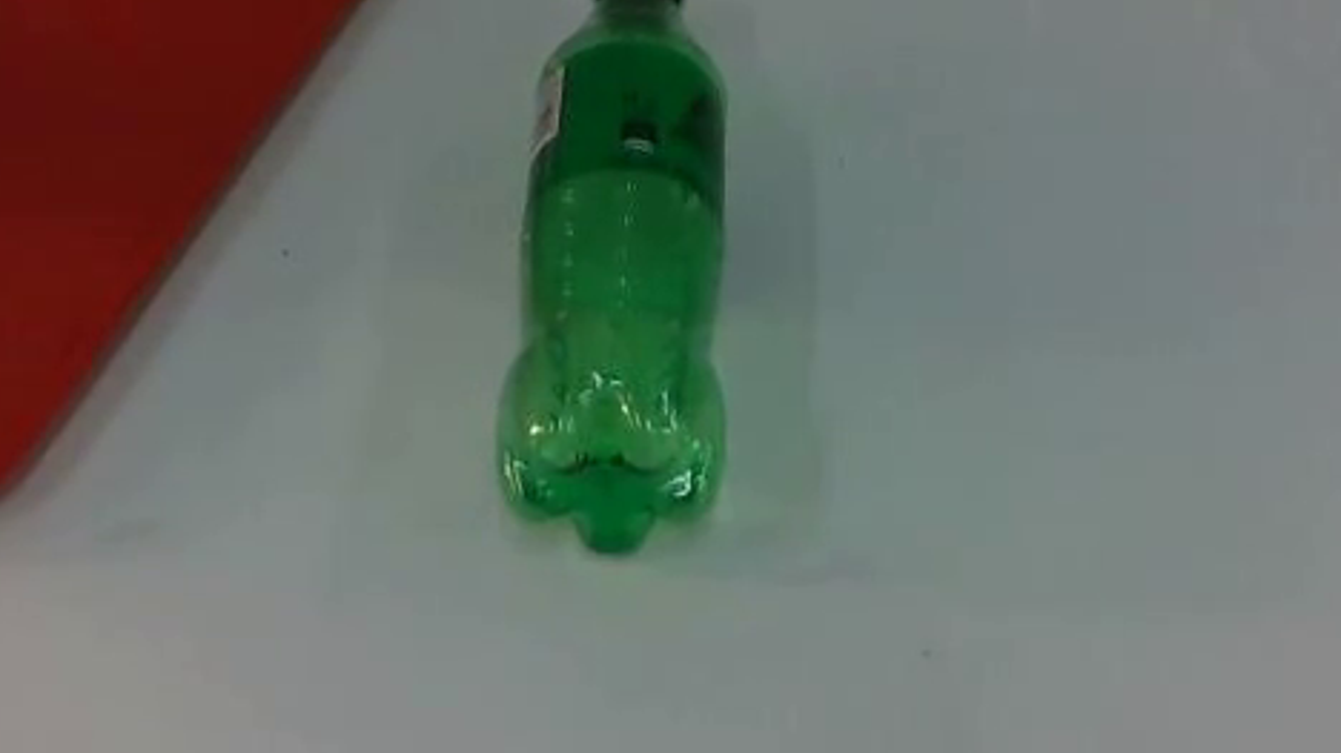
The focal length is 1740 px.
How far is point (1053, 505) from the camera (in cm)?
49.2
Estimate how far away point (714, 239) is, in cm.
50.4
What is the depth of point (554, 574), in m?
0.48
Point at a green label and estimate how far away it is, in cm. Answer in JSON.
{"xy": [631, 107], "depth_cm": 51.4}
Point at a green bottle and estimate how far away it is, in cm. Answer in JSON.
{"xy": [614, 407], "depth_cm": 45.0}
